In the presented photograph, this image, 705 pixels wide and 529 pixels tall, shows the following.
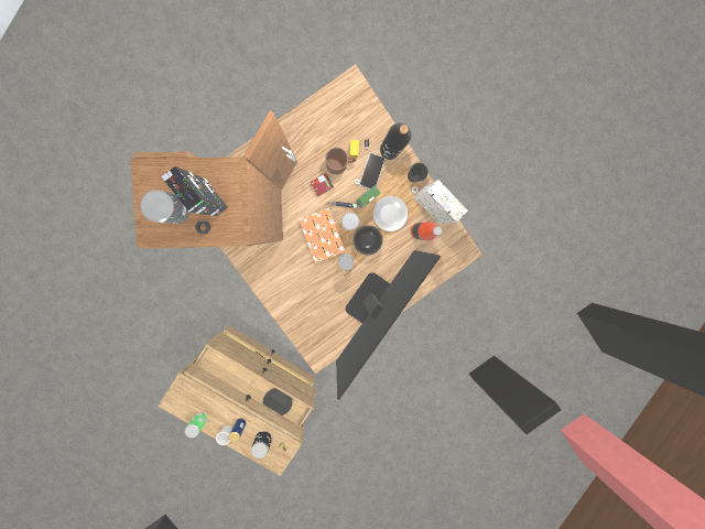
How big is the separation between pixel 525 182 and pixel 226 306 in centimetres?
219.2

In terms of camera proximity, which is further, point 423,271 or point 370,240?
point 370,240

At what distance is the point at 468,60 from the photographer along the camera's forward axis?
2361mm

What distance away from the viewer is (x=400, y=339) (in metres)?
2.498

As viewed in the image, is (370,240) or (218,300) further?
(218,300)

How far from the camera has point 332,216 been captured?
1.568m

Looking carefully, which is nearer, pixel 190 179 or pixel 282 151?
pixel 190 179

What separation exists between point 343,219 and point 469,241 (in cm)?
59.8

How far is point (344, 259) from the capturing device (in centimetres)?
149.1

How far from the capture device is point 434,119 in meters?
2.382

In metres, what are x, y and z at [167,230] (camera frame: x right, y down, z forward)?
(-0.479, -0.087, 0.935)

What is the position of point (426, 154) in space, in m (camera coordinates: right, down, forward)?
(0.495, -0.729, 2.399)

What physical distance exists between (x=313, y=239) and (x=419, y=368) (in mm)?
1418

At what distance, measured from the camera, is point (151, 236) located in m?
0.934

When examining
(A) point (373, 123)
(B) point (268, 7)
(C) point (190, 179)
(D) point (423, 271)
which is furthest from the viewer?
(B) point (268, 7)

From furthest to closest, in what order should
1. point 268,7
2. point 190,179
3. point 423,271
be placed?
point 268,7, point 423,271, point 190,179

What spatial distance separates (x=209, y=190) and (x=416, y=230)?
2.840 feet

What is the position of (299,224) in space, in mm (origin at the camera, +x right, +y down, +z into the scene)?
(-236, -177, 1590)

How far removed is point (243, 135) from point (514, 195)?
184.7cm

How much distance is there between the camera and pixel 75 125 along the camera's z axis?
88.91 inches

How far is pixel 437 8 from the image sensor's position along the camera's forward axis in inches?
91.43

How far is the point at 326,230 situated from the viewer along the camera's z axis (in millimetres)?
1571

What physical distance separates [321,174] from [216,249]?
3.736 ft
